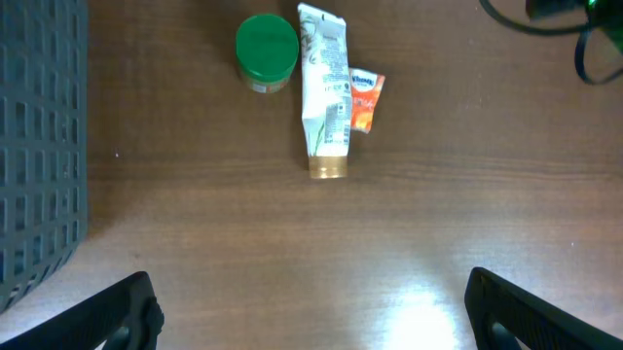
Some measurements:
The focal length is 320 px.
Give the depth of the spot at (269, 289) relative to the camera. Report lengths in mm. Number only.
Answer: 422
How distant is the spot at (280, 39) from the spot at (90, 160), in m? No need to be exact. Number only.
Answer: 0.27
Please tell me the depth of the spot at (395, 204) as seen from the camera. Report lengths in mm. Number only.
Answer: 447
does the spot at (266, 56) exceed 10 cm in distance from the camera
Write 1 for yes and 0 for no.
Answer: 1
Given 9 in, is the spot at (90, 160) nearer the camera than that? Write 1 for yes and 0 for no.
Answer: 0
